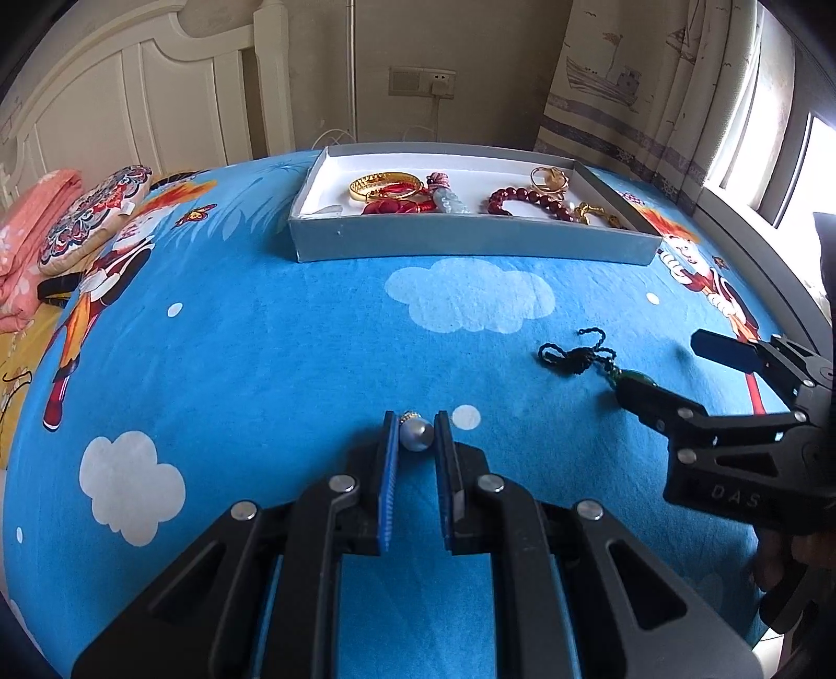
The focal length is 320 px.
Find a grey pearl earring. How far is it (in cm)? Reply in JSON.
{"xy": [416, 435], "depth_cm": 12.0}
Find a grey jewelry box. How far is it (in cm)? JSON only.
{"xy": [470, 243], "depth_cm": 20.1}
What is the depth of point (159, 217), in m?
0.25
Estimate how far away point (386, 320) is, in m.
0.17
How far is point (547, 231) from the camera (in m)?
0.20
